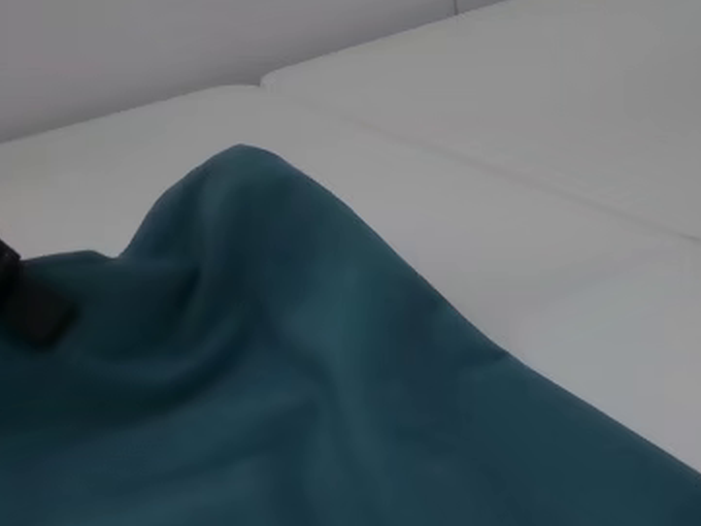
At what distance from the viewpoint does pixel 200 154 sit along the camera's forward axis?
0.708 meters

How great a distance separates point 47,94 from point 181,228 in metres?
0.335

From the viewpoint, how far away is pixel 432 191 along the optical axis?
0.613m

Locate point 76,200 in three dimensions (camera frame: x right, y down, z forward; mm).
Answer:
(-150, -35, 661)

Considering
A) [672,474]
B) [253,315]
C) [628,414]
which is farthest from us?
[253,315]

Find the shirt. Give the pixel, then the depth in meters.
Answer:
[280,462], 0.396 meters

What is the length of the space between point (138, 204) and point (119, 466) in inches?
10.00

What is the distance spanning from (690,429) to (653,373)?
0.124 feet

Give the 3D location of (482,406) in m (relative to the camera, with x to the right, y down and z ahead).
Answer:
(0.045, 0.049, 0.398)

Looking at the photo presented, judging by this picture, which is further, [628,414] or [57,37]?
[57,37]

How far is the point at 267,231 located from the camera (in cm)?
47.8

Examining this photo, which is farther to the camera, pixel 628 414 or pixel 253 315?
pixel 253 315

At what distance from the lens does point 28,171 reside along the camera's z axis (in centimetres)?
71.3

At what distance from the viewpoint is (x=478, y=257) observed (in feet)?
1.764

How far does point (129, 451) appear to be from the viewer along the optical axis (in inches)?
16.54

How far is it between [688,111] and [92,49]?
0.392m

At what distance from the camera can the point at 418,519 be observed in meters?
0.356

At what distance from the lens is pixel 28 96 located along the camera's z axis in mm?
785
